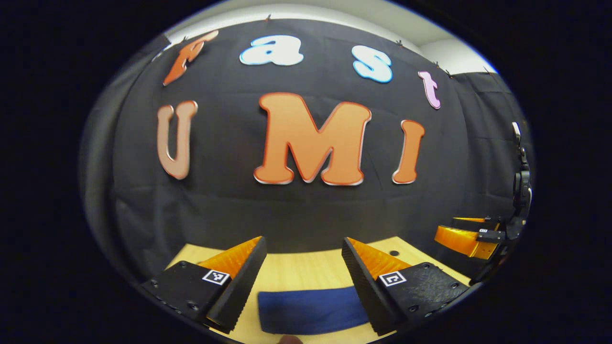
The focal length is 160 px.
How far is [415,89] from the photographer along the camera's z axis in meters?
0.442

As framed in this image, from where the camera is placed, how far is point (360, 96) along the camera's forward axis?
44.8cm

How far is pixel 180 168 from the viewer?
0.412 m

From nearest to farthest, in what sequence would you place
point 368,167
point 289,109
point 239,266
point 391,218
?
point 239,266 < point 289,109 < point 368,167 < point 391,218

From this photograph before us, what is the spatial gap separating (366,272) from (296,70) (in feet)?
1.912

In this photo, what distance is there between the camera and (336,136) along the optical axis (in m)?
0.477

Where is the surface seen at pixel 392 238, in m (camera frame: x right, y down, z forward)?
(0.474, 0.384, 0.678)

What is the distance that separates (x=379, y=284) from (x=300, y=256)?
710mm

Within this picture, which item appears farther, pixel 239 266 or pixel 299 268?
pixel 299 268

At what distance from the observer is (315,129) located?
462 mm

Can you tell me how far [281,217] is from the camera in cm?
55.5

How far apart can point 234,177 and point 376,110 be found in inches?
22.29

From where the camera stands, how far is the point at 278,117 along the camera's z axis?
43.5 centimetres

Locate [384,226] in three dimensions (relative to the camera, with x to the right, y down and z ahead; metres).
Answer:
(0.372, 0.270, 0.628)

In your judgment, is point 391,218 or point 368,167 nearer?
point 368,167

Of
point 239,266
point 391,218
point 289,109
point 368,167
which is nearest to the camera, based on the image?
point 239,266

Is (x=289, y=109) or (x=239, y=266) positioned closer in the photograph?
(x=239, y=266)

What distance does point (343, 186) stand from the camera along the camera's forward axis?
0.539 metres

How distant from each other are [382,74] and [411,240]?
945 mm

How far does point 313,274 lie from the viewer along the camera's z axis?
1.702 ft

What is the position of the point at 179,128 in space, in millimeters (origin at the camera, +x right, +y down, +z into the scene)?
(-434, -189, 366)

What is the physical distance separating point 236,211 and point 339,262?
534 mm

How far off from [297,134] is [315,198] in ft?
0.868
